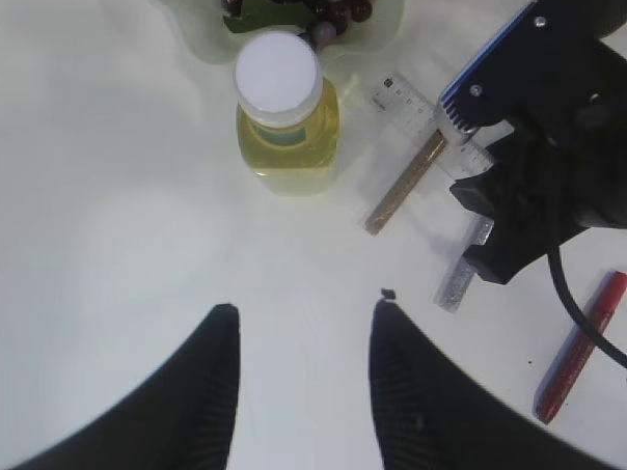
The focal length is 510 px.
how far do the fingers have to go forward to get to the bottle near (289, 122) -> About 0.136 metres.
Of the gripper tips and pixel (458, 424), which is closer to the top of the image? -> The gripper tips.
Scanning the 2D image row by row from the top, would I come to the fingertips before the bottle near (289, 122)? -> No.
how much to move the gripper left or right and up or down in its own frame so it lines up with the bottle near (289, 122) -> Left 0.006 metres, then up 0.022 metres.
